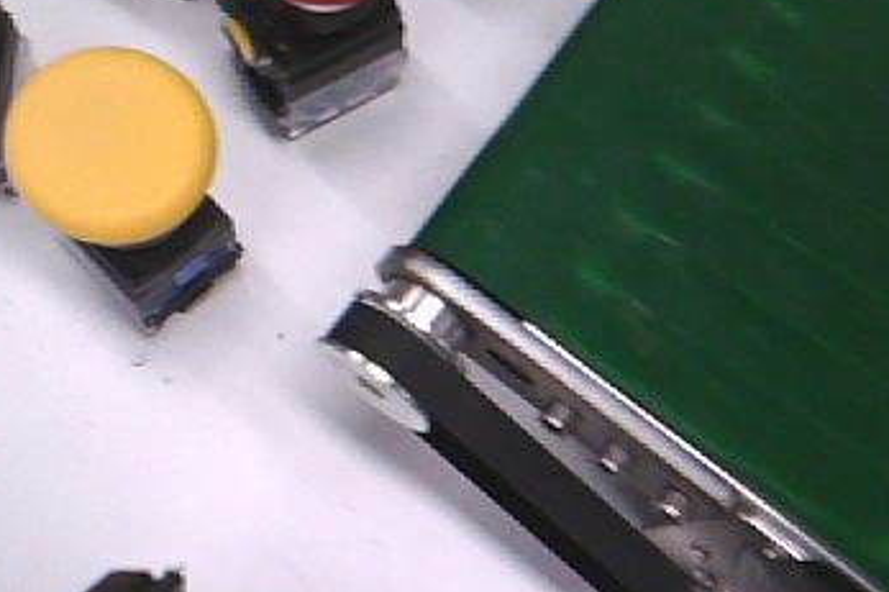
To grasp the yellow button near (x=108, y=142), what opening width is needed?
[1] 21 mm
[2] 39 mm
[3] 12 mm
[2] 39 mm

How far is the yellow button near (x=108, y=142) from me, looking through this camera?
[1] 716 mm
[2] 414 mm
[3] 138 mm
[4] 239 mm
[4] 239 mm

